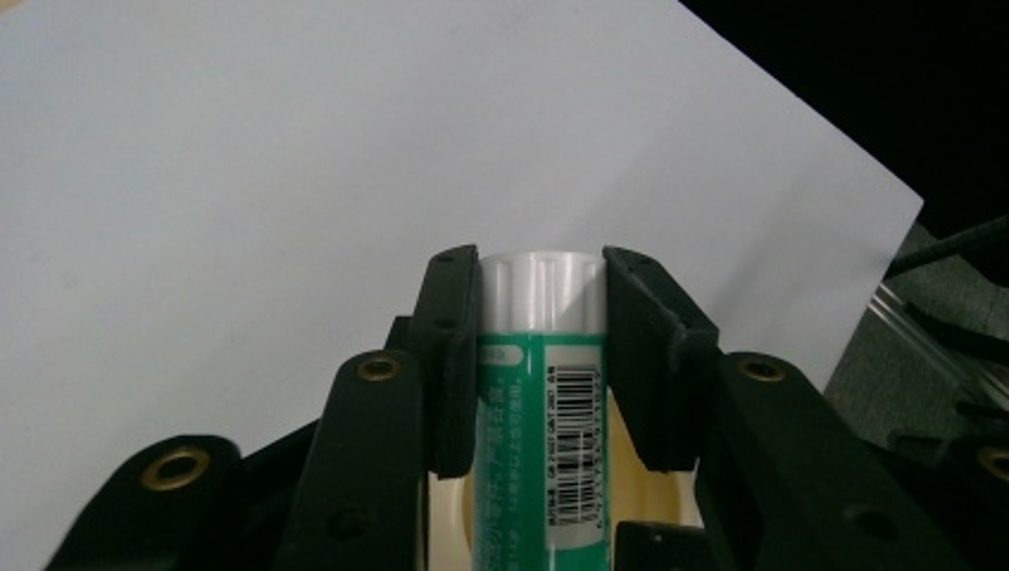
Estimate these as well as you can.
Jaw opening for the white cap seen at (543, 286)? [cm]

1.4 centimeters

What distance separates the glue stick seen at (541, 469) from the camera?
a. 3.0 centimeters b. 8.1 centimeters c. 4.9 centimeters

b

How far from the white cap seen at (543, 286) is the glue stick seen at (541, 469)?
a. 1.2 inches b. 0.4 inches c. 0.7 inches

a

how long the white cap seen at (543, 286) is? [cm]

2.2 centimeters

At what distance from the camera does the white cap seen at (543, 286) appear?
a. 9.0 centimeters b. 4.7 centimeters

a

